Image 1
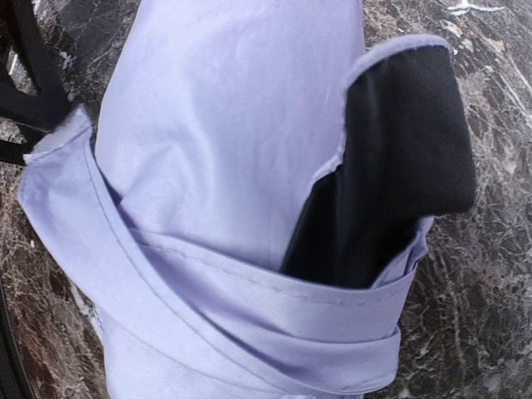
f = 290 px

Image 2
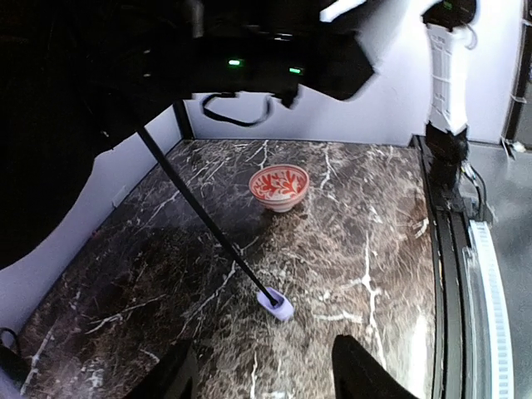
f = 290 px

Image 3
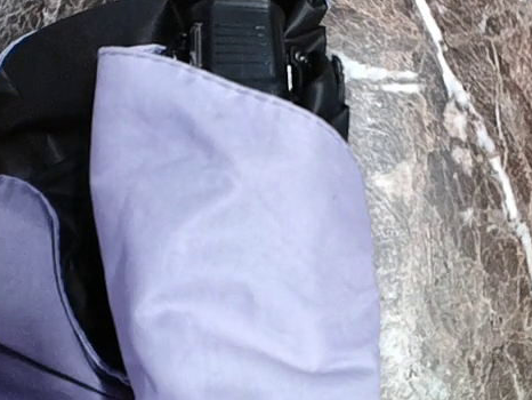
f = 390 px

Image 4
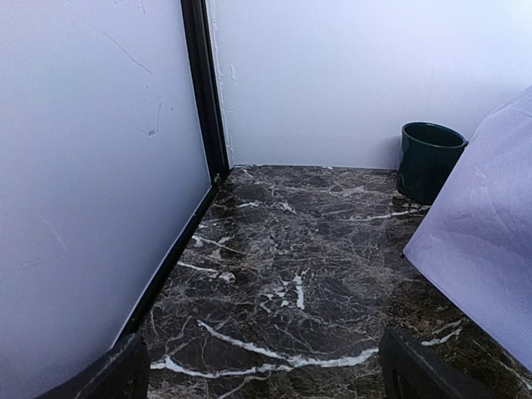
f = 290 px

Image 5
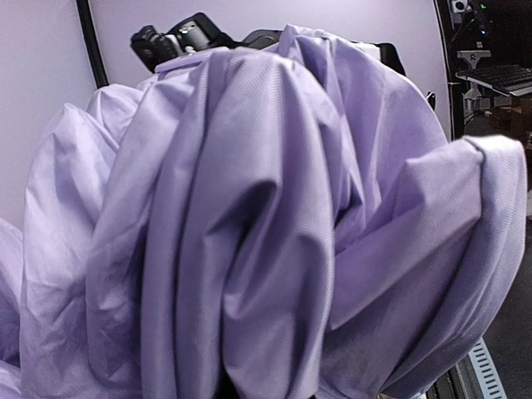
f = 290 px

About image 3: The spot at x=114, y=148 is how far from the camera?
The estimated depth of the spot at x=114, y=148 from the camera is 5.8 cm.

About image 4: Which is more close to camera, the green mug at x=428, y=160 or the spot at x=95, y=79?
For the green mug at x=428, y=160 versus the spot at x=95, y=79, closer to the camera is the spot at x=95, y=79.

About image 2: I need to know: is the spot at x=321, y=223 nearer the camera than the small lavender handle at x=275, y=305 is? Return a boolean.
false

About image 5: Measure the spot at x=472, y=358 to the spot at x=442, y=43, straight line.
Measured in 3D, the distance from the spot at x=472, y=358 to the spot at x=442, y=43 is 73.6 cm.

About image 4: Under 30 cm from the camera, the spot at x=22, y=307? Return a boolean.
true

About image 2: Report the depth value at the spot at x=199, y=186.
The camera is separated from the spot at x=199, y=186 by 67.3 cm.

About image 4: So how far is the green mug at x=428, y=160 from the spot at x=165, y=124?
The green mug at x=428, y=160 and the spot at x=165, y=124 are 33.5 cm apart.

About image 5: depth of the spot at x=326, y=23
The camera sees the spot at x=326, y=23 at a depth of 62.1 cm.

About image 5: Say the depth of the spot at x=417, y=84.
The camera is separated from the spot at x=417, y=84 by 64.6 cm.

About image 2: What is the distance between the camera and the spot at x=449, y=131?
The z-distance from the camera to the spot at x=449, y=131 is 41.2 cm.

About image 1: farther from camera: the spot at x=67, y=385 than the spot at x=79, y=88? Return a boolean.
false

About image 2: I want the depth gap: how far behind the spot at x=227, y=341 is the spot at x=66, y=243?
From the viewpoint, the spot at x=66, y=243 is farther than the spot at x=227, y=341 by approximately 18.3 cm.

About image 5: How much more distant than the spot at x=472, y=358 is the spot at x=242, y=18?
The spot at x=242, y=18 is farther from the camera than the spot at x=472, y=358 by 32.7 cm.

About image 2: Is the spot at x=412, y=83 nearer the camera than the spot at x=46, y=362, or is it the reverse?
Weighing the spot at x=412, y=83 against the spot at x=46, y=362 for camera distance, the nearer is the spot at x=46, y=362.

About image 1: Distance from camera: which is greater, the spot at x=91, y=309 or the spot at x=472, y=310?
Looking at the spot at x=91, y=309 and the spot at x=472, y=310, the one further back is the spot at x=91, y=309.

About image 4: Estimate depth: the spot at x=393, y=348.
The z-distance from the camera to the spot at x=393, y=348 is 8.2 cm.

